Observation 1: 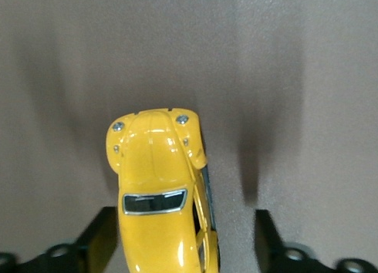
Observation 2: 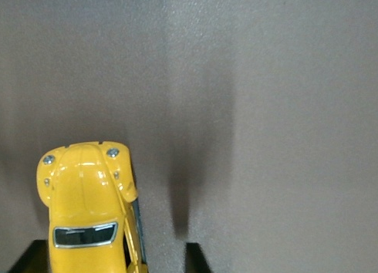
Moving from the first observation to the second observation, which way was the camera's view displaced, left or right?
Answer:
right
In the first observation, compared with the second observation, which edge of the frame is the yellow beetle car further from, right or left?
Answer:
left
